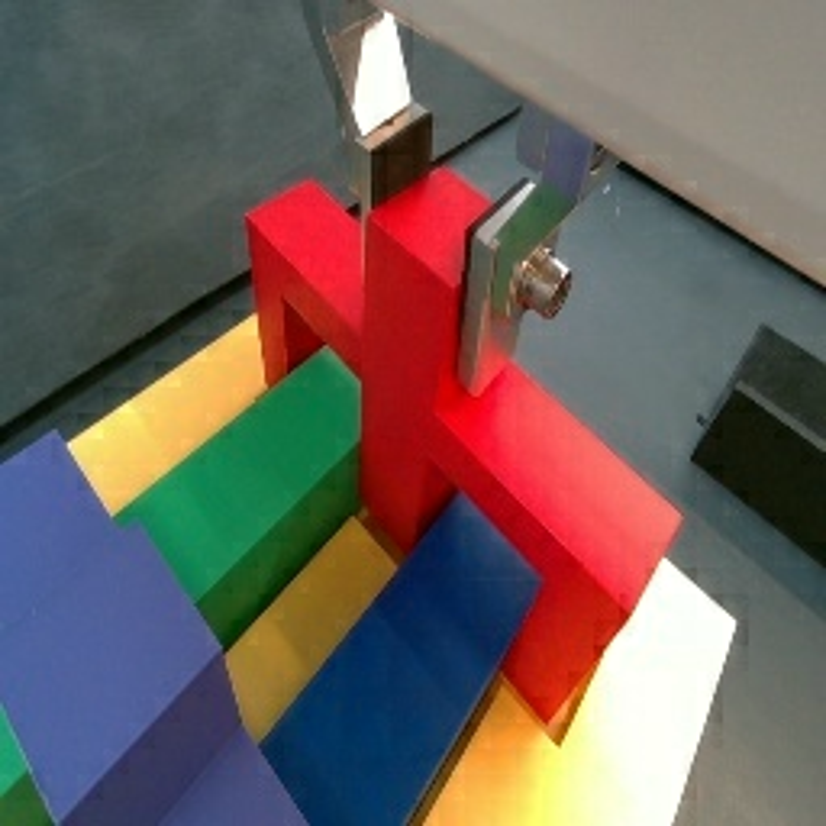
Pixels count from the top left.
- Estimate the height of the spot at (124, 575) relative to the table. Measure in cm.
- Its height is 12.6 cm.
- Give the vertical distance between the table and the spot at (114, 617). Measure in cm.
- Its height is 12.6 cm.
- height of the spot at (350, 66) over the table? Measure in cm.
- Its height is 17.6 cm.
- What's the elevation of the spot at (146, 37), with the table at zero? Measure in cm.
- Its height is 9.8 cm.
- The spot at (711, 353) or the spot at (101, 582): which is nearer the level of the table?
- It's the spot at (711, 353).
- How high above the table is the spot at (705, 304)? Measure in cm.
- Its height is 0.0 cm.
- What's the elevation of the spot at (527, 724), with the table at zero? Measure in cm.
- It's 5.3 cm up.
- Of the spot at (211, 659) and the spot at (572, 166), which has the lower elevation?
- The spot at (211, 659) is lower.
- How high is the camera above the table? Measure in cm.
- It's 22.2 cm up.
